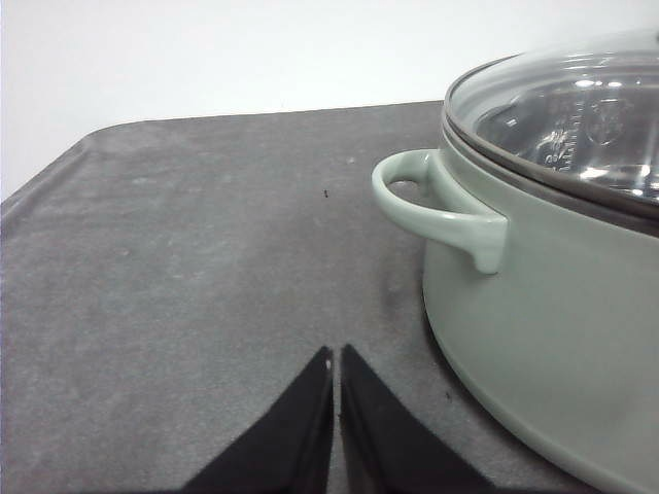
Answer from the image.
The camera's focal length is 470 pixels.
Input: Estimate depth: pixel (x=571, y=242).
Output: ~0.150m
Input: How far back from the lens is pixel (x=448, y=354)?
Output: ~0.239m
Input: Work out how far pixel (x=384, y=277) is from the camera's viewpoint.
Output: ~0.354m
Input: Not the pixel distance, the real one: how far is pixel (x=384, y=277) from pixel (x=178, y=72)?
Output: ~0.515m
